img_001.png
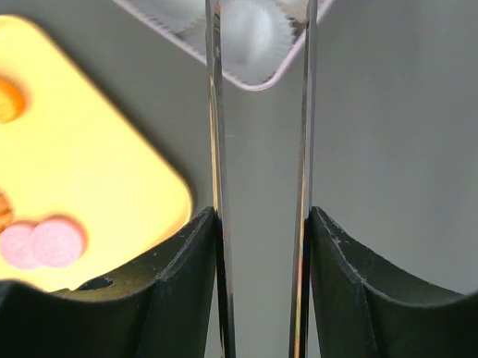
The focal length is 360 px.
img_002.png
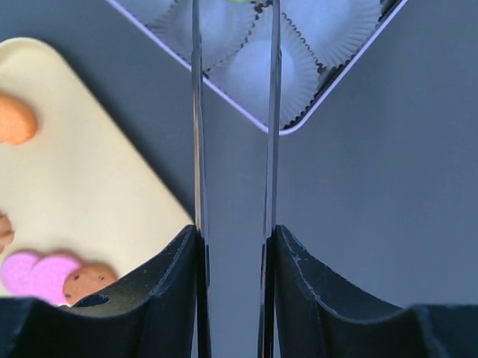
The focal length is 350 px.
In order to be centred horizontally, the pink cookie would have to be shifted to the right.
